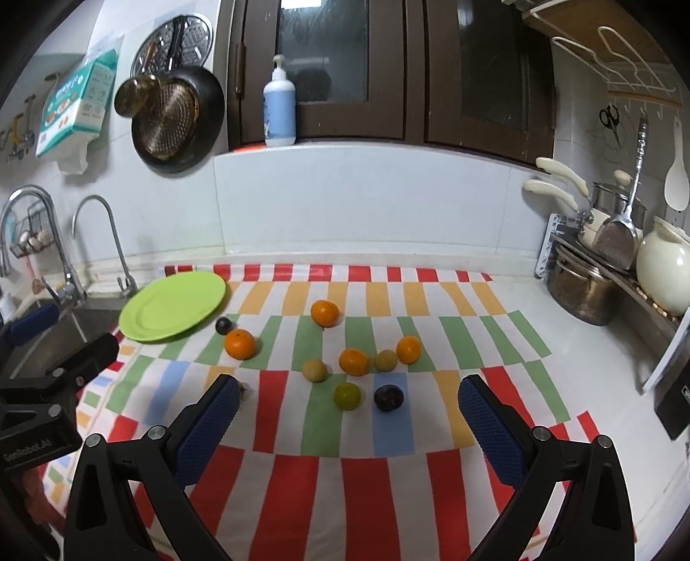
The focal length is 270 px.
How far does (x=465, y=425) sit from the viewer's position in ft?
0.784

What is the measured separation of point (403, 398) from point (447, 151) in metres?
0.459

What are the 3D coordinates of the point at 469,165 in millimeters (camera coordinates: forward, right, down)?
(430, 233, -255)

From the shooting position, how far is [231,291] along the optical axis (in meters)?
0.464

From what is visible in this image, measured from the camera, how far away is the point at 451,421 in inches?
9.69

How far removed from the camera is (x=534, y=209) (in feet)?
1.551

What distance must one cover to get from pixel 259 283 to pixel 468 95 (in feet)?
1.962

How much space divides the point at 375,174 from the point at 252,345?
0.353 m

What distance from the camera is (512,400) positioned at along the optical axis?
260 mm

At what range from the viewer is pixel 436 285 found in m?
0.491

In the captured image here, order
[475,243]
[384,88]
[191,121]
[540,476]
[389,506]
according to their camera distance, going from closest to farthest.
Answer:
[540,476] → [389,506] → [191,121] → [384,88] → [475,243]

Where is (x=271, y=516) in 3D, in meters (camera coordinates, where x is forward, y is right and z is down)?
(0.159, -0.065, 0.184)

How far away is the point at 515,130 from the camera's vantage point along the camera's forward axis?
0.436 metres

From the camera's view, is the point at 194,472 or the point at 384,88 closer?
the point at 194,472

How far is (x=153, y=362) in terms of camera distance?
297mm

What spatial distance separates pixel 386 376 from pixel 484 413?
0.229 metres

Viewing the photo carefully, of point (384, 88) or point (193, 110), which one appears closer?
point (193, 110)

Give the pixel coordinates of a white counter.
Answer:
(584,360)

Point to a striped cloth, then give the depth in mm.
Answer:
(302, 432), 238 mm
